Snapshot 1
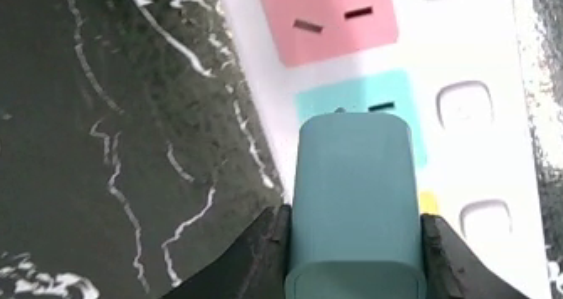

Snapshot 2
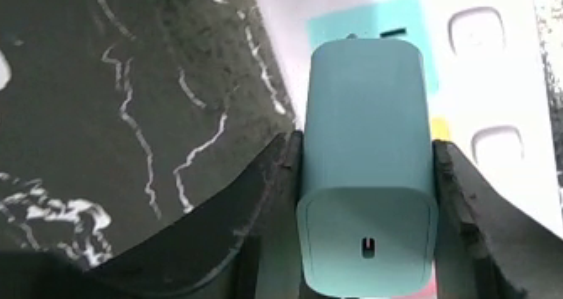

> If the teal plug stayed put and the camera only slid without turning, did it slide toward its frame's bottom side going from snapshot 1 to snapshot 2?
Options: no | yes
yes
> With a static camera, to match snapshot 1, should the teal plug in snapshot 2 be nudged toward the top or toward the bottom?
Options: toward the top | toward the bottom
toward the bottom
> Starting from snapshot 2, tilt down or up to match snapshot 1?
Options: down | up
up
